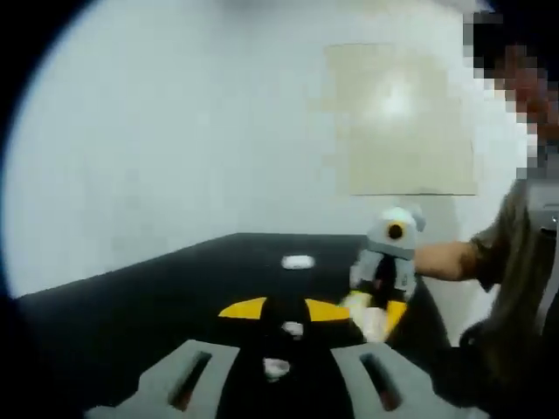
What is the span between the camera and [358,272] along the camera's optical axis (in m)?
0.225

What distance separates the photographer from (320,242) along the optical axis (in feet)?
2.008

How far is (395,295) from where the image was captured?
0.181 meters

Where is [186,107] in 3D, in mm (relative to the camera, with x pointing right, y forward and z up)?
(-397, 564, 426)

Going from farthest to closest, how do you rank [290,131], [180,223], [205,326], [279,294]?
[290,131]
[180,223]
[279,294]
[205,326]

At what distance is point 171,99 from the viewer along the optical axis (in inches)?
19.33

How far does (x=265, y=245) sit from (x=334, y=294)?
369mm

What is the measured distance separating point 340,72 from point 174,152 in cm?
75.3

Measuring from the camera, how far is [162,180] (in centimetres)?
51.1

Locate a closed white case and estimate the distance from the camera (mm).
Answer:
[298, 261], 399 mm

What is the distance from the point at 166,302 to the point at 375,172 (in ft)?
2.380

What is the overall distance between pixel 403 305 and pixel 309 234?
587 millimetres

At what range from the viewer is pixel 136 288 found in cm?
26.0

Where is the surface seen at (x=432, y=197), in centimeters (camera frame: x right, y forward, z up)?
(55.7, 54.2, 6.7)

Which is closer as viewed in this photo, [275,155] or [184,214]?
[184,214]

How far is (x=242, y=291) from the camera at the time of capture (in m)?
0.294

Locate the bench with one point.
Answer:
[131,305]

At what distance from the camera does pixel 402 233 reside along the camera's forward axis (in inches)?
8.58

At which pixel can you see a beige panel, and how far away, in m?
[403, 122], 0.546 m

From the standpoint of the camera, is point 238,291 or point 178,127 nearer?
point 238,291
